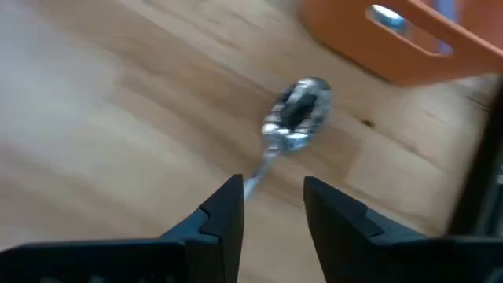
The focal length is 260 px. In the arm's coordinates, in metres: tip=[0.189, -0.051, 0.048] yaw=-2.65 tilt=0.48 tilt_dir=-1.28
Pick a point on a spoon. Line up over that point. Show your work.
Spoon: at (294, 120)
Going straight down, the gripper lands at: (262, 179)
Error right in the image ≈ 0.021 m
Error up in the image ≈ 0.040 m
Image right, in the arm's axes = (cos(yaw), sin(yaw)) = (cos(-2.65), sin(-2.65)) = (-0.882, -0.472)
Image up, in the arm's axes = (-sin(yaw), cos(yaw)) = (0.472, -0.882)
Move = error right * image right + error up * image up = 0.021 * (-0.882, -0.472) + 0.040 * (0.472, -0.882) = (0.000, -0.045) m
New position = tip + move = (0.189, -0.051) + (0.000, -0.045) = (0.189, -0.096) m
Distance to move = sqrt(0.000^2 + (-0.045)^2) = 0.045 m
Already lined up (within 0.02 m)? 0.045 >= 0.02, so no
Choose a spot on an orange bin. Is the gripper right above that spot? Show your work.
Orange bin: at (390, 52)
Going straight down, the gripper lands at: (262, 179)
Error right in the image ≈ 0.078 m
Error up in the image ≈ 0.080 m
Image right, in the arm's axes = (cos(yaw), sin(yaw)) = (cos(-2.65), sin(-2.65)) = (-0.882, -0.472)
Image up, in the arm's axes = (-sin(yaw), cos(yaw)) = (0.472, -0.882)
Move = error right * image right + error up * image up = 0.078 * (-0.882, -0.472) + 0.080 * (0.472, -0.882) = (-0.031, -0.107) m
New position = tip + move = (0.189, -0.051) + (-0.031, -0.107) = (0.158, -0.158) m
Distance to move = sqrt((-0.031)^2 + (-0.107)^2) = 0.111 m
Lined up (within 0.02 m)? 0.111 >= 0.02, so no
